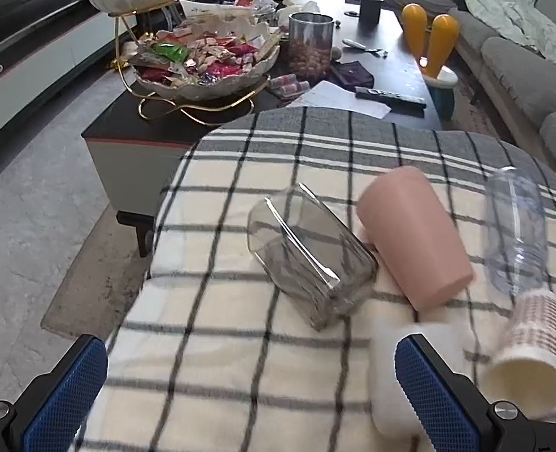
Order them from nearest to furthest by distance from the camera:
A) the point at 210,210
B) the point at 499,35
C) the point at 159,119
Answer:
1. the point at 210,210
2. the point at 159,119
3. the point at 499,35

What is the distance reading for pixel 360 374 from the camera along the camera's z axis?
0.782 feet

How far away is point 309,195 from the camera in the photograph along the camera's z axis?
269mm

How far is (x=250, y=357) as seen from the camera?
0.245 meters

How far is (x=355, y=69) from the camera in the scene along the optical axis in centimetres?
74.7

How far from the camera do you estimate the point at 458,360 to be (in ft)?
0.637

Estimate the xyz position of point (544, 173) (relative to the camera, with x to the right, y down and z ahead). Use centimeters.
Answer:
(41.0, -8.4, 41.4)

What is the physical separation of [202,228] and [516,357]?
0.288 m

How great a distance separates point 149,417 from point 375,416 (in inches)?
6.14

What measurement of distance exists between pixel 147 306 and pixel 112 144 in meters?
0.439

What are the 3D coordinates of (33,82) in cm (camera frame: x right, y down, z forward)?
(-108.1, -66.2, 118.7)

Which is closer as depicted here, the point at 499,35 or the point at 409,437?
the point at 409,437

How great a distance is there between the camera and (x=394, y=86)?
2.416 ft

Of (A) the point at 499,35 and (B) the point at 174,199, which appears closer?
(B) the point at 174,199

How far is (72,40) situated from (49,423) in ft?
6.220

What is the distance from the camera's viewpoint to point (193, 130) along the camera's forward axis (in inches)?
23.26

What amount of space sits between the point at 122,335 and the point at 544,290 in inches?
14.26

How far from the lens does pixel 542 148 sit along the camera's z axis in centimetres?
91.3

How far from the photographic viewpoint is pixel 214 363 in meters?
0.240

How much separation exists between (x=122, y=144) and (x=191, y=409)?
516 mm

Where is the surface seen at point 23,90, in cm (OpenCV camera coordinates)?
(-109.7, -61.2, 114.0)

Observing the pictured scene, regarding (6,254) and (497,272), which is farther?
(6,254)

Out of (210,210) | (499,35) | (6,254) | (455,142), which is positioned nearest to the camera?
(210,210)
